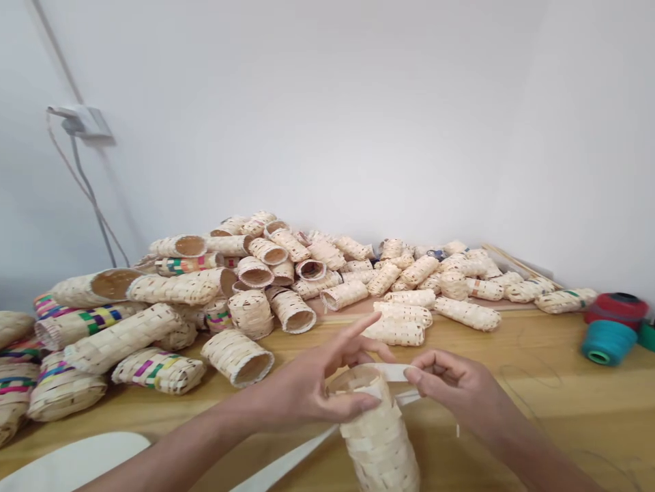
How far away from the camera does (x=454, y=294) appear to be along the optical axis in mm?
446

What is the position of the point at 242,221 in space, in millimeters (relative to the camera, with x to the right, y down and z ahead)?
(-227, -90, 635)

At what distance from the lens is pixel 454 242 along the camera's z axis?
620mm

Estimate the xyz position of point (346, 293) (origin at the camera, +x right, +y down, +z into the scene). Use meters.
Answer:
(0.047, 0.145, 0.495)

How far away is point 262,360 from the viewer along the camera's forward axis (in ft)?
1.195

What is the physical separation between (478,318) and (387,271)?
0.231 m

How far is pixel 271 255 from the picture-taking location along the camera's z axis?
562mm

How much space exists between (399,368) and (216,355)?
27.4cm

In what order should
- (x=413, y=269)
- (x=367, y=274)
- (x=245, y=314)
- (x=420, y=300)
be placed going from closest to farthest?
(x=245, y=314) → (x=420, y=300) → (x=413, y=269) → (x=367, y=274)

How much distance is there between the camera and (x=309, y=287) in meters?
0.537

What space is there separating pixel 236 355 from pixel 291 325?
138mm

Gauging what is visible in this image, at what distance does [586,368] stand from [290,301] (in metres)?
0.519

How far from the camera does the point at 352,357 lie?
226 millimetres

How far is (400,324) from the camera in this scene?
14.18 inches

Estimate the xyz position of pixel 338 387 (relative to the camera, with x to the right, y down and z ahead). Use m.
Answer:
(0.013, 0.190, 0.218)

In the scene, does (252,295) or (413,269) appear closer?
(252,295)

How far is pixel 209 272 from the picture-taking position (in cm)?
47.5

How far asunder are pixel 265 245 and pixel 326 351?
0.376 metres

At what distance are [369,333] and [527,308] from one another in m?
0.395

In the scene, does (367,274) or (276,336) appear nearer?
(276,336)

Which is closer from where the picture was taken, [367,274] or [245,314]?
[245,314]

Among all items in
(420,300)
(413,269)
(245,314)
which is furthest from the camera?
(413,269)

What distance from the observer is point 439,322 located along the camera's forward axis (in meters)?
0.422
